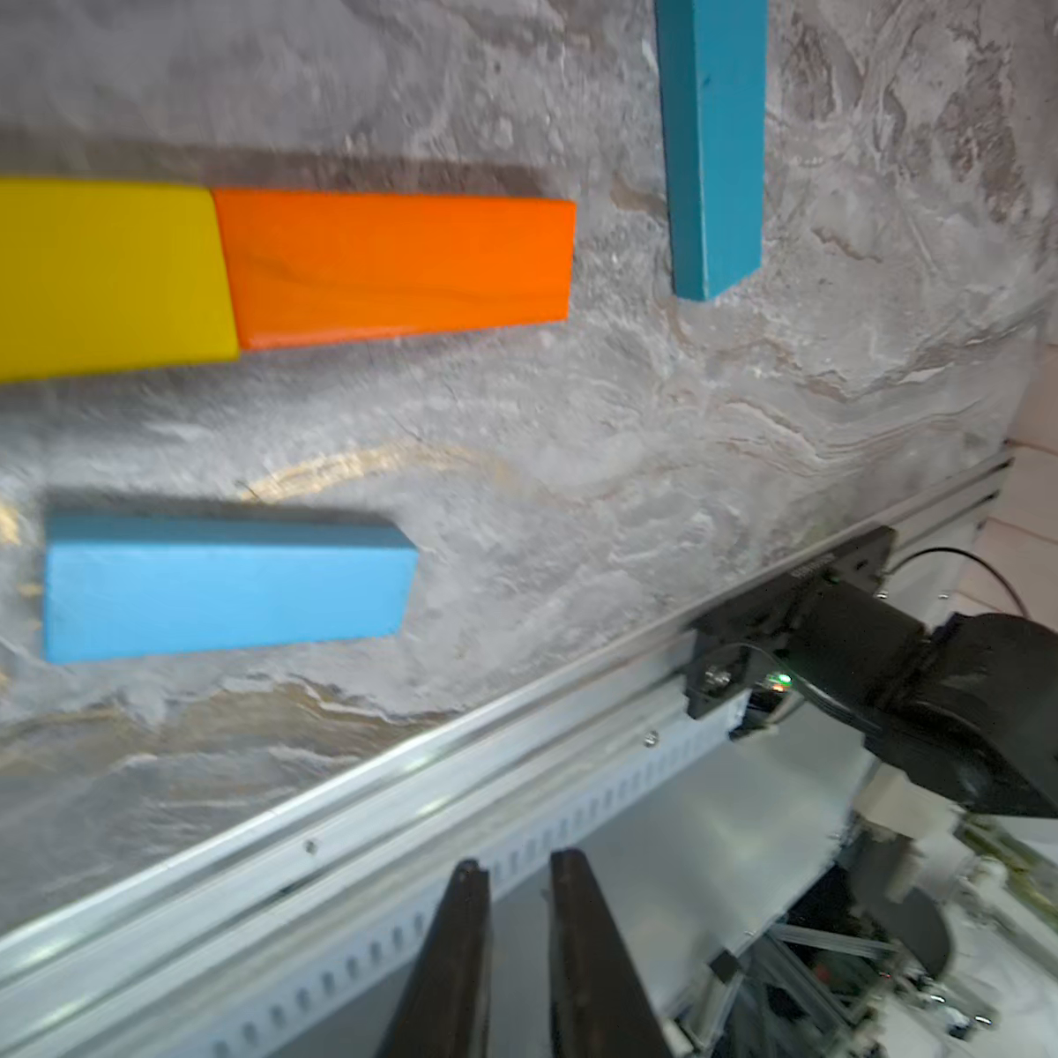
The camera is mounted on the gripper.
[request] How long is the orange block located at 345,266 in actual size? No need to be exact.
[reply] approx. 9 centimeters
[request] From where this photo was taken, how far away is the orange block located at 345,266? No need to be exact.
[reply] approx. 13 centimeters
